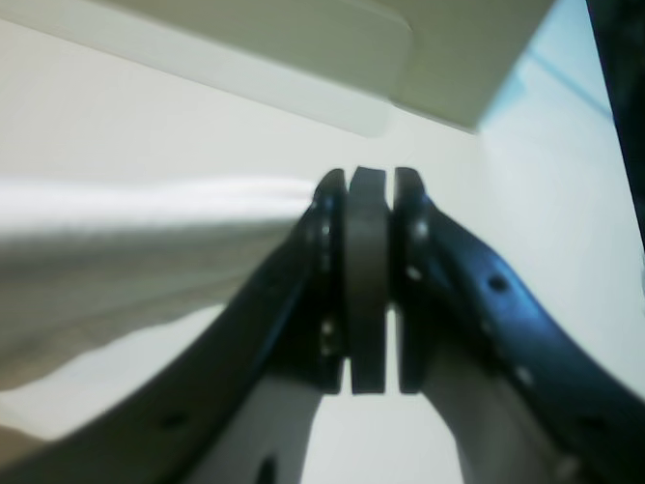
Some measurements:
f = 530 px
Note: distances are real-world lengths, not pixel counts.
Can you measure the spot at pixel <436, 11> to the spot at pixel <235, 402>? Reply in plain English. Looks like 47.2 cm.
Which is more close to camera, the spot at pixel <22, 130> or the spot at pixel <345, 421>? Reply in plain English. I'd say the spot at pixel <345, 421>.
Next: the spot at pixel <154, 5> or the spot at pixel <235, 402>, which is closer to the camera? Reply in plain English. The spot at pixel <235, 402> sits closer.
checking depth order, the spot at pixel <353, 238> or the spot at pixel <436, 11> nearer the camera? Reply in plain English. Looks like the spot at pixel <353, 238>.
